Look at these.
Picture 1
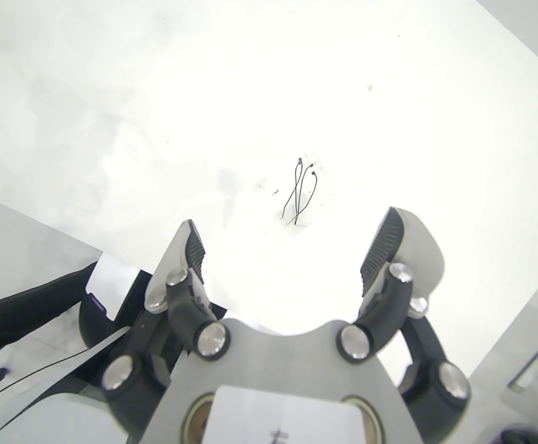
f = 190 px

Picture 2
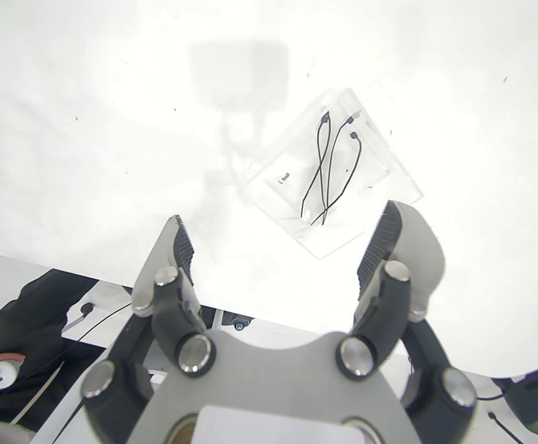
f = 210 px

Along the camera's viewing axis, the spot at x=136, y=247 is 237 millimeters out.
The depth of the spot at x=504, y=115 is 142 millimeters.
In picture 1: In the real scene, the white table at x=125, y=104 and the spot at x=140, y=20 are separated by 108 millimeters, point to point.
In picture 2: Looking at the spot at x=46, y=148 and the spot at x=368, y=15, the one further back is the spot at x=46, y=148.
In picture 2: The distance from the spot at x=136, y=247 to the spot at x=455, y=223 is 327 millimeters.
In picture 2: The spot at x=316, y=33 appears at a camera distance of 123 millimeters.
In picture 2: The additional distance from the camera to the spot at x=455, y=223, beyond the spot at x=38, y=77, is 49 millimeters.
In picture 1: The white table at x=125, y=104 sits 255 millimeters from the camera.
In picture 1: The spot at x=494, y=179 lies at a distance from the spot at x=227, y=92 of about 454 millimeters.
